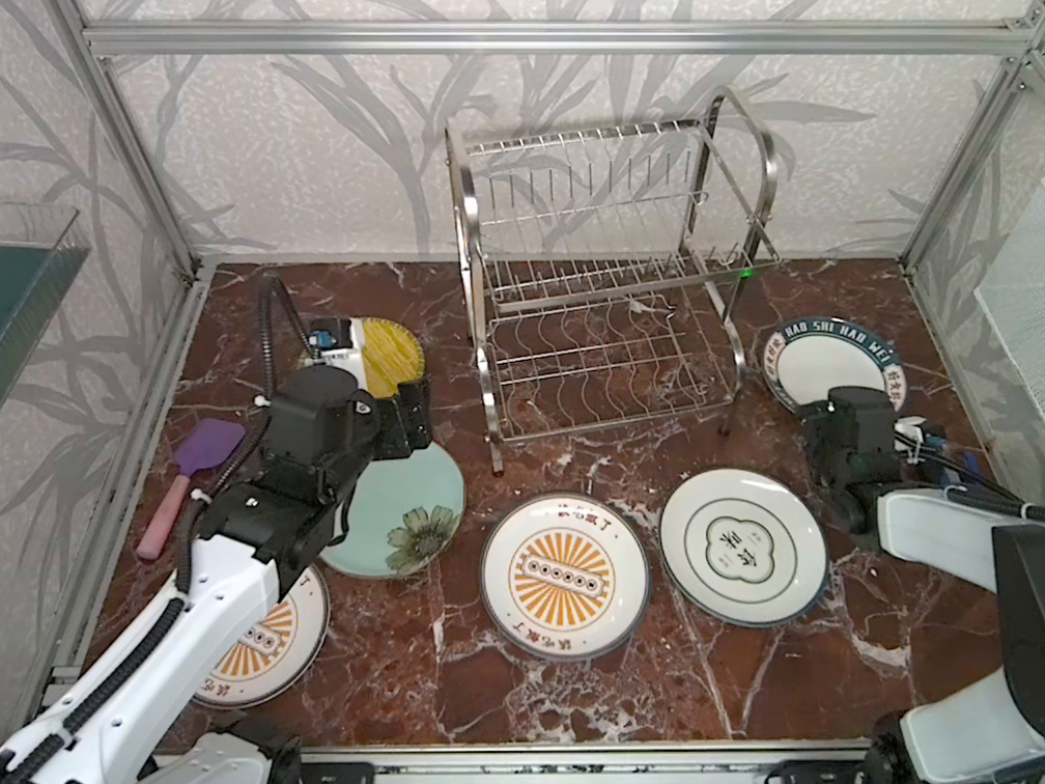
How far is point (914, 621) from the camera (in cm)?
87.5
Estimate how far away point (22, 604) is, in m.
0.88
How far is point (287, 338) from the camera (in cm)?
114.2
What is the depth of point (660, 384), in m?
1.09
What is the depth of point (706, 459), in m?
1.01
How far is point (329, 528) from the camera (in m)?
0.61
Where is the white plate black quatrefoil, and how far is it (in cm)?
(744, 548), 92.8 cm
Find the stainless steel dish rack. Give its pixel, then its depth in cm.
(601, 288), 76.2 cm
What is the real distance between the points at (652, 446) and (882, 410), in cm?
34.1
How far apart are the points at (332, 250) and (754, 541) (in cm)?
79.6
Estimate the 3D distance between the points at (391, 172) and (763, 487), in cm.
69.4
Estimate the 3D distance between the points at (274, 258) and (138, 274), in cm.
20.5
